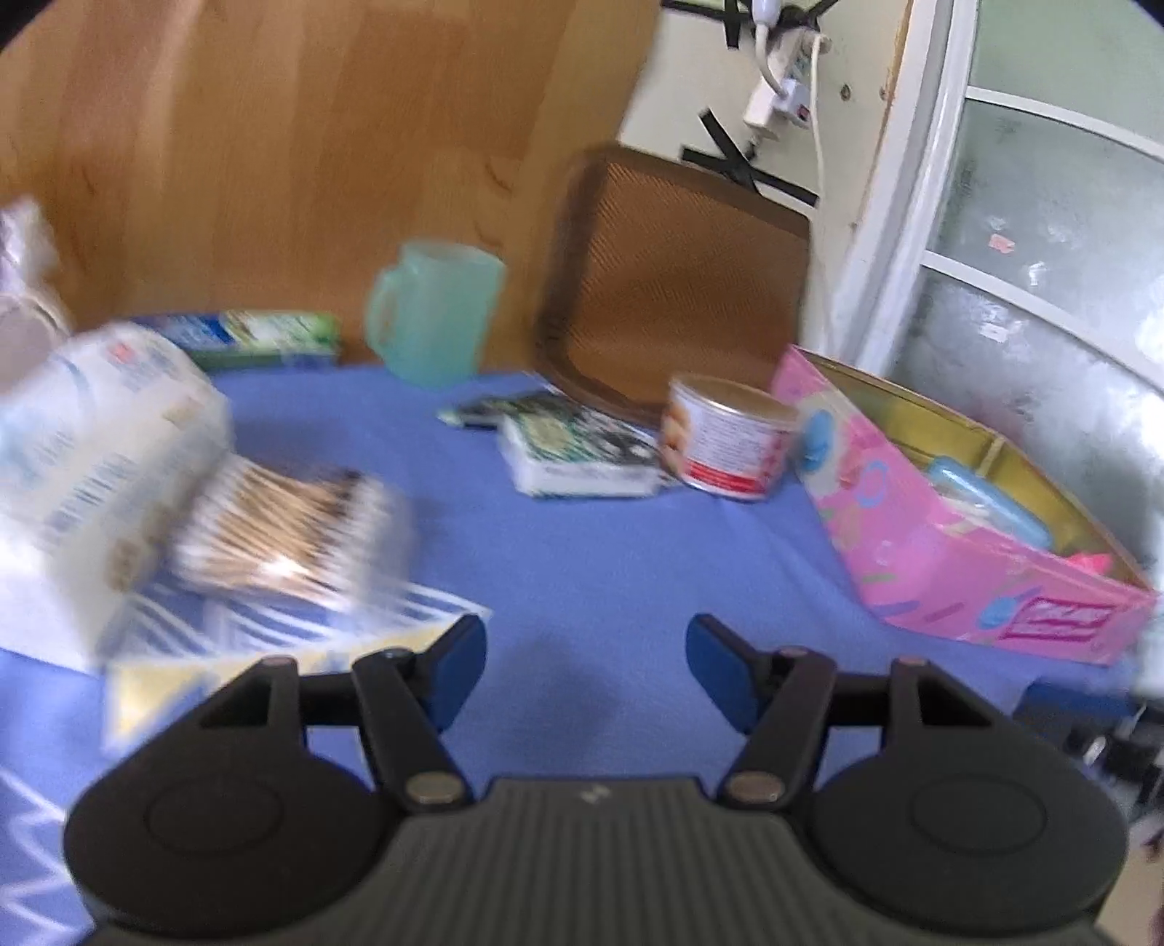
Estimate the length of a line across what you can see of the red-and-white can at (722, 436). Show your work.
True span ≈ 7.8 cm
Opposite edges: (663, 422), (787, 453)
Span in pixels = sqrt((787 - 663)^2 + (453 - 422)^2) = 128 px
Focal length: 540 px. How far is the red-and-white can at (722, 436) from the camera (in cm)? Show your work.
Distance from the camera = focal length * true span / span in pixels = 540 * 7.8 / 128 = 32.9 cm
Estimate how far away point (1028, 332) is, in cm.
47.4
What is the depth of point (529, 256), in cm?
47.1
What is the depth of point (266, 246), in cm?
35.2
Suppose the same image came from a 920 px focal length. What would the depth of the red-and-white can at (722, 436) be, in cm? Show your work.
Distance from the camera = focal length * true span / span in pixels = 920 * 7.8 / 128 = 56.1 cm
